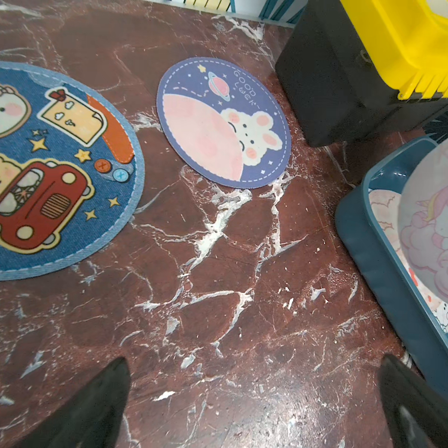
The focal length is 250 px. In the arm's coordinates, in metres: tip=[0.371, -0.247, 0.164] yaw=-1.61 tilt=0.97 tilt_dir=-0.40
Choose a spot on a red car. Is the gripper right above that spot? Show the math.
Red car: pixel (39, 201)
Going straight down, the gripper lands at: (175, 351)
Error right in the picture ≈ -0.120 m
Error up in the picture ≈ 0.104 m
Picture right, in the arm's axes = (cos(yaw), sin(yaw)) = (cos(-1.61), sin(-1.61)) = (-0.039, -0.999)
Picture up, in the arm's axes = (-sin(yaw), cos(yaw)) = (0.999, -0.039)
Move = error right · picture right + error up · picture up = -0.120 · (-0.039, -0.999) + 0.104 · (0.999, -0.039) = (0.109, 0.116) m
Goal = tip + move = (0.371, -0.247) + (0.109, 0.116) = (0.480, -0.131) m
Distance to move = √(0.109² + 0.116²) = 0.159 m
Lined up (within 0.02 m)? 0.159 ≥ 0.02, so no
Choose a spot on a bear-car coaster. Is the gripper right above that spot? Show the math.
Bear-car coaster: pixel (21, 168)
Going straight down, the gripper lands at: (175, 351)
Error right in the picture ≈ -0.138 m
Error up in the picture ≈ 0.128 m
Picture right, in the arm's axes = (cos(yaw), sin(yaw)) = (cos(-1.61), sin(-1.61)) = (-0.039, -0.999)
Picture up, in the arm's axes = (-sin(yaw), cos(yaw)) = (0.999, -0.039)
Move = error right · picture right + error up · picture up = -0.138 · (-0.039, -0.999) + 0.128 · (0.999, -0.039) = (0.133, 0.133) m
Goal = tip + move = (0.371, -0.247) + (0.133, 0.133) = (0.504, -0.114) m
Distance to move = √(0.133² + 0.133²) = 0.188 m
Lined up (within 0.02 m)? 0.188 ≥ 0.02, so no
